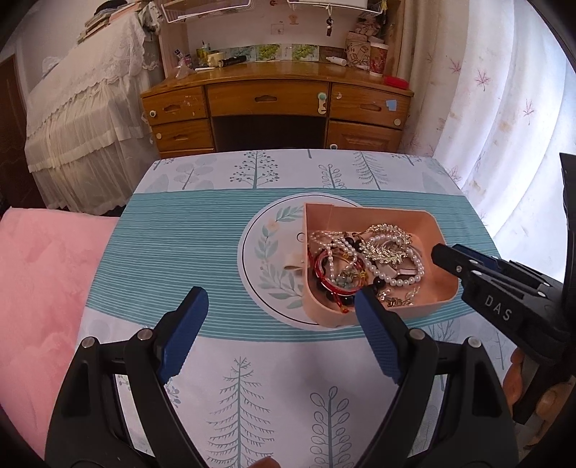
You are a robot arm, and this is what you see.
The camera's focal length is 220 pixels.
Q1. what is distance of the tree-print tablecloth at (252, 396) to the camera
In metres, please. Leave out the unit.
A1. 0.163

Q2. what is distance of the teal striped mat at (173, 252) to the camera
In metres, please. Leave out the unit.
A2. 0.272

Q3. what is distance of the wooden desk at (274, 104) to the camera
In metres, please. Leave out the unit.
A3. 0.790

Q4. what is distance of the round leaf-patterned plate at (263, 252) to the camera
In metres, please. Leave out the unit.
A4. 0.273

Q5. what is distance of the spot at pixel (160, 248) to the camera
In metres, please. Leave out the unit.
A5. 0.276

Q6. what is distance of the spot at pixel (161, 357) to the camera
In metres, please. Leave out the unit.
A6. 0.062

